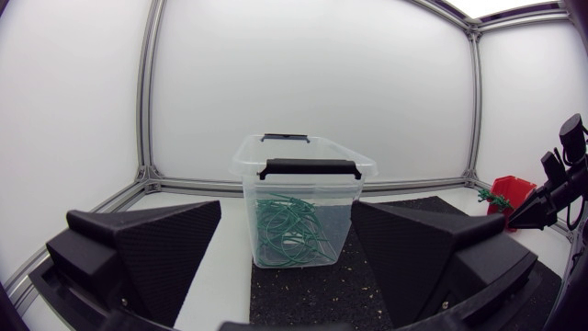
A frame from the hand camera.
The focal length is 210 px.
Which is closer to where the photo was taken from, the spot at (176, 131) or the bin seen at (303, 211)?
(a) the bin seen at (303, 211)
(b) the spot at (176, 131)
a
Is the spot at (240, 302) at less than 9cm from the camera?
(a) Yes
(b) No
b
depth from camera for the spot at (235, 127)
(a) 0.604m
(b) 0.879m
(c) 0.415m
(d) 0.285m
a
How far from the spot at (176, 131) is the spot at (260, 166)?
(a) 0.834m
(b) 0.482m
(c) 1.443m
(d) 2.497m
b
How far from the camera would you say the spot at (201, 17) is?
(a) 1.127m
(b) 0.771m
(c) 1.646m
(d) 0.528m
d
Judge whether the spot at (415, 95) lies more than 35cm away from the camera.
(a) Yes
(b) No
a
